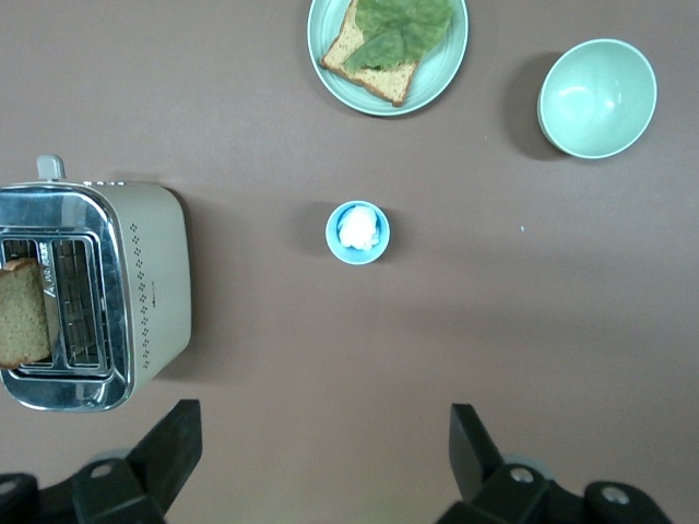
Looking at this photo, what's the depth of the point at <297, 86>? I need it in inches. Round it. ~22 in.
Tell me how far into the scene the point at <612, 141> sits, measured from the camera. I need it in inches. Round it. ~21 in.
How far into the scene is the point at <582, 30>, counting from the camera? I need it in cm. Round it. ~53 cm.
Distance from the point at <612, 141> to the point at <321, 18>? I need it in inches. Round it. ~16 in.
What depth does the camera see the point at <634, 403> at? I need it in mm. ~617 mm.
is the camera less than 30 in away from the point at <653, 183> Yes.
